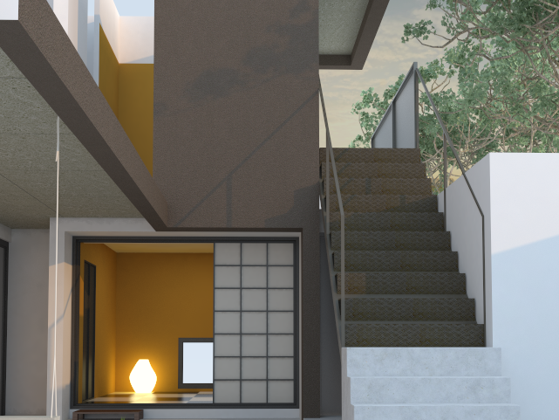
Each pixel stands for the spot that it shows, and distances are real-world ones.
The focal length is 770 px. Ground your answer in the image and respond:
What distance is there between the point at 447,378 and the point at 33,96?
131 inches

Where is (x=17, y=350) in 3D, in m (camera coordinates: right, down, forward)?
(-3.08, 1.64, 8.88)

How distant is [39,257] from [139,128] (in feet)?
10.9

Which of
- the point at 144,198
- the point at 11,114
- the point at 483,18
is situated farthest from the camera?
the point at 483,18

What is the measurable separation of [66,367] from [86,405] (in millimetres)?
523

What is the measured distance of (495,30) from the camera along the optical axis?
9.23m

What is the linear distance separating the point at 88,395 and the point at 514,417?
228 inches

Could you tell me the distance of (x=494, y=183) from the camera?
6.06 metres

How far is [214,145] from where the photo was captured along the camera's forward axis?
27.0 ft

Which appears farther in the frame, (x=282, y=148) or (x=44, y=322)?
(x=44, y=322)

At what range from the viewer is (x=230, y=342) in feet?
28.4

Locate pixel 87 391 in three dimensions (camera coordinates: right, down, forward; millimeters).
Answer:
(-2373, 2233, 9313)

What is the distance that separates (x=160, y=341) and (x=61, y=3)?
193 inches

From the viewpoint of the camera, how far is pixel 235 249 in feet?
29.0

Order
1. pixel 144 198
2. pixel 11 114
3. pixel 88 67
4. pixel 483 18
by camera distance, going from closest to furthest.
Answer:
1. pixel 11 114
2. pixel 144 198
3. pixel 483 18
4. pixel 88 67

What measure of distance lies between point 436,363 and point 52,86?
133 inches

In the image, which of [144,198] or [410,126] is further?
[410,126]

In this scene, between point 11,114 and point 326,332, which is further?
point 326,332

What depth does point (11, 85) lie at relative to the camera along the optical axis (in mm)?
4196

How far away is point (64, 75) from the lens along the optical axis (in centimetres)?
376

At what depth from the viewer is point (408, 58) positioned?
2104 centimetres

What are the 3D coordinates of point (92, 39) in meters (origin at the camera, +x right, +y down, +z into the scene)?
(-2.83, -2.55, 12.03)

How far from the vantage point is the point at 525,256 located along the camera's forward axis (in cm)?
597
